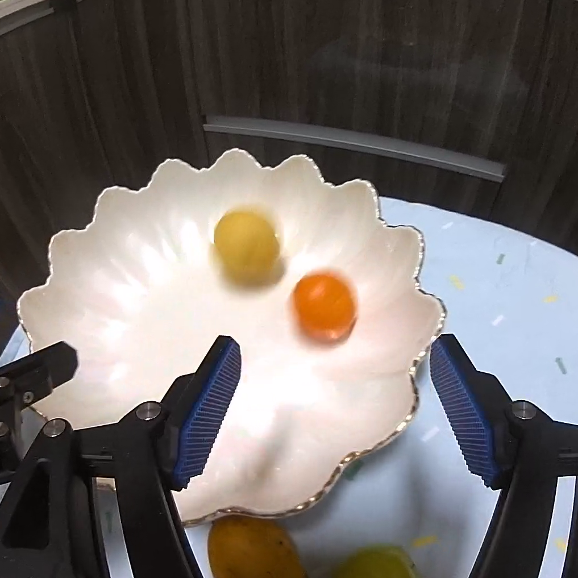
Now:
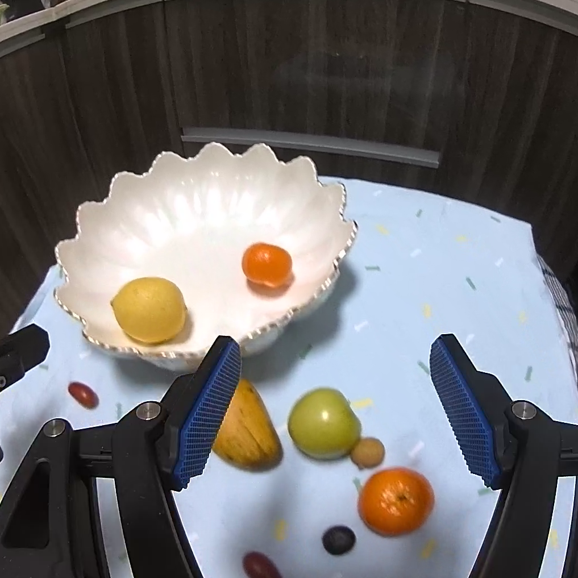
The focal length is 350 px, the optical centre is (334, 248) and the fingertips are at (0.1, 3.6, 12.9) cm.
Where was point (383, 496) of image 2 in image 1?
out of view
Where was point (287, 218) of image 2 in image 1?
[335, 263]
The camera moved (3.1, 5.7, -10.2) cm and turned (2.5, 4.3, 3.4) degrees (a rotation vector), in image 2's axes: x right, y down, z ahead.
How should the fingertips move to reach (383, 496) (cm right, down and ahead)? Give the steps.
In image 1: out of view, so can't triangulate
Depth by eye ≈ 16.5 cm
Right of the camera ≈ 2.8 cm
Down from the camera ≈ 14.4 cm
Offset = (right, down, depth) − fingertips = (2.8, 14.4, 16.5) − (0.1, 3.6, 12.9) = (2.7, 10.8, 3.6) cm
Between the fingers? no
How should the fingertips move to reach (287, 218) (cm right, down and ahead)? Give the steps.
In image 1: (335, 263)
Lens distortion: small
Without the rotation = (335, 263) rotated by (-2.5, -4.3, -3.4) degrees = (310, 279)
Disparity in y = 279 − 218 = 61 px
Pixels from centre = 279 − 248 = 31 px
Depth = (focal length × move down − pixels from centre × move ahead) / disparity = (350 × 5.7 − 31 × (-10.2)) / 61 = (1995 − (-316.2)) / 61 = 2311.2 / 61 = 37.9 cm
Right of the camera = (x − centre x) × depth / focal length = (287 − 334) × 37.9 / 350 = -5.1 cm
Down from the camera = (y − centre y) × depth / focal length = (218 − 248) × 37.9 / 350 = -3.2 cm
Offset = (right, down, depth) − fingertips = (-5.1, -3.2, 37.9) − (0.1, 3.6, 12.9) = (-5.2, -6.8, 25.0) cm
Between the fingers? no
